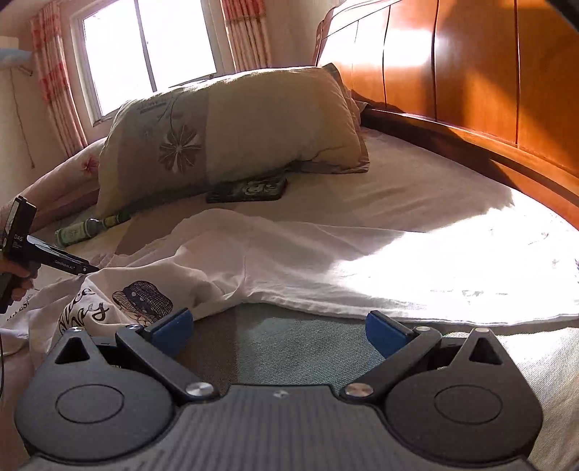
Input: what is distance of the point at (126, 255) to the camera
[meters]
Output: roughly 0.410 meters
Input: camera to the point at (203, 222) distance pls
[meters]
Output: roughly 0.420 meters
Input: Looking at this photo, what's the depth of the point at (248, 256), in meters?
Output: roughly 0.333 meters
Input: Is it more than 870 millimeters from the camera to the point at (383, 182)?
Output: no
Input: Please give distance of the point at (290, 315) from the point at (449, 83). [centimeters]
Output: roughly 60.7 centimeters
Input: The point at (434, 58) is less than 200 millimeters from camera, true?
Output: no
